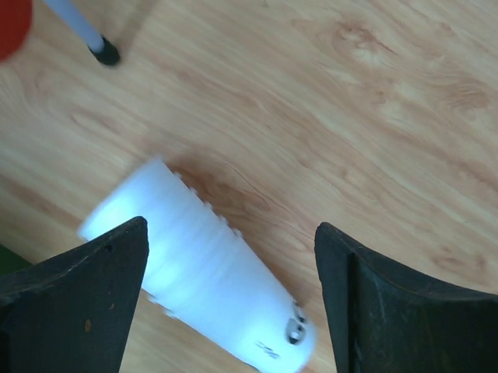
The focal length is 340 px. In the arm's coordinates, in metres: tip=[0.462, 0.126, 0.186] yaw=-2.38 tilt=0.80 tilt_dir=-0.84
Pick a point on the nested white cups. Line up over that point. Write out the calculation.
Nested white cups: at (206, 298)
Going straight down, the gripper lands at: (235, 190)
Gap right in the image ~ -0.022 m
Gap up in the image ~ -0.073 m
Image right, in the arm's axes = (cos(yaw), sin(yaw)) = (cos(-2.38), sin(-2.38)) = (-0.724, -0.690)
Image up, in the arm's axes = (-sin(yaw), cos(yaw)) = (0.690, -0.724)
Move = gap right * image right + gap up * image up = -0.022 * (-0.724, -0.690) + (-0.073) * (0.690, -0.724) = (-0.034, 0.068) m
Target = tip + move = (0.462, 0.126) + (-0.034, 0.068) = (0.428, 0.194) m
Length of the move = sqrt((-0.034)**2 + 0.068**2) = 0.076 m
Lined up already (within 0.02 m)? 0.076 >= 0.02, so no
